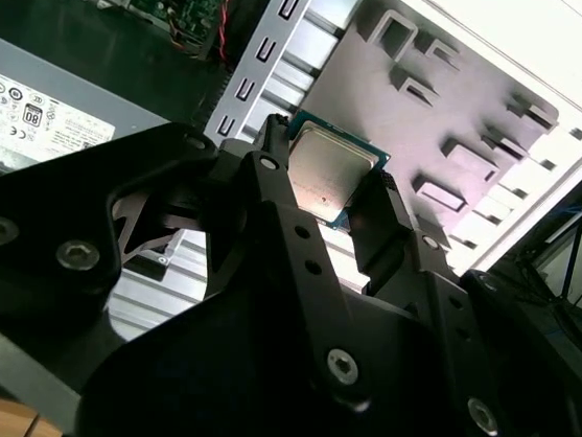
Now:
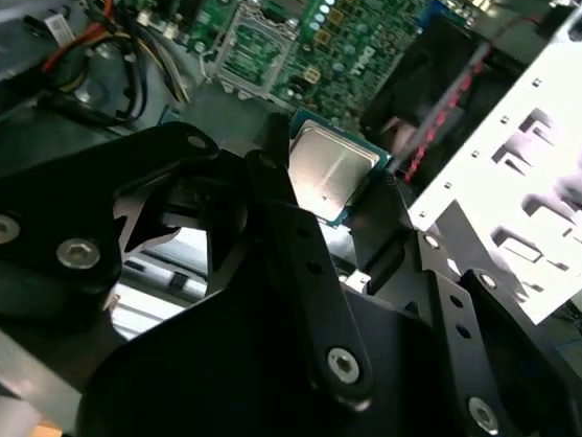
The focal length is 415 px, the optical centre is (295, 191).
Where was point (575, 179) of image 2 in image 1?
[492, 114]
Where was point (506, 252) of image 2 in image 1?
[427, 200]
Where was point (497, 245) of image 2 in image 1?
[416, 191]
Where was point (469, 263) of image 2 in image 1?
hidden
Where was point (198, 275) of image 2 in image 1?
hidden
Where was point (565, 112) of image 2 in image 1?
[475, 35]
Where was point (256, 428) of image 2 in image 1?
on the gripper
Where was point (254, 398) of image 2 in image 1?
on the gripper
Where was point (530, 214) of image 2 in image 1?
[447, 155]
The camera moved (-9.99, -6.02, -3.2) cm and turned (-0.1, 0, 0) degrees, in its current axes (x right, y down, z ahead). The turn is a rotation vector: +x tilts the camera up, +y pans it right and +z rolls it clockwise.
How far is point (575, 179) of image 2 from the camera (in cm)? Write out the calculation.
In image 1: (492, 114)
Lens distortion: small
With the camera's turn undone = (492, 114) rotated by (0.1, 0, 0) degrees = (492, 113)
Parallax in x = 492 - 575 = -83 px
Pixels from centre = 492 - 295 = 197 px
Depth = (focal length × move right - pixels from centre × move ahead) / parallax = (415 × (-9.99) - 197 × (-3.2)) / (-83) = (-4145.85 - (-630.4)) / (-83) = -3515.45 / (-83) = 42.4 cm
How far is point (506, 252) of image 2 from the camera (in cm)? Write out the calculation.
In image 1: (427, 200)
Lens distortion: small
With the camera's turn undone = (427, 200) rotated by (0.1, 0, 0) degrees = (427, 199)
Parallax in x = 427 - 506 = -79 px
Pixels from centre = 427 - 295 = 132 px
Depth = (focal length × move right - pixels from centre × move ahead) / parallax = (415 × (-9.99) - 132 × (-3.2)) / (-79) = (-4145.85 - (-422.4)) / (-79) = -3723.45 / (-79) = 47.1 cm
